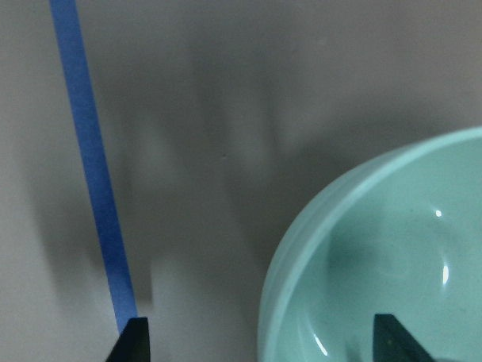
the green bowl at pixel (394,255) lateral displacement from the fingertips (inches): right by 2.6
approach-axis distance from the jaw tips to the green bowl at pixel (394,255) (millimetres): 21
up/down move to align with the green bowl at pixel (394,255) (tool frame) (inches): up by 1.0
